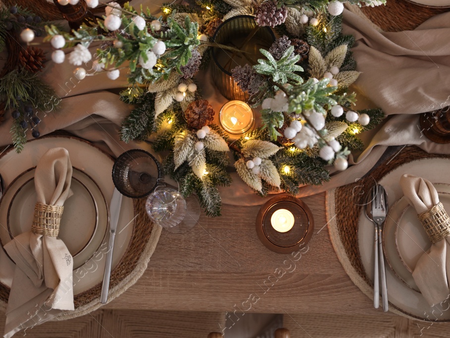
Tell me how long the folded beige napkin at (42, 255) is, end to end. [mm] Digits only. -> 303
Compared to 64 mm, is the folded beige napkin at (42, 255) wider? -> Yes
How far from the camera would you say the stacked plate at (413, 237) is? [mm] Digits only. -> 1070
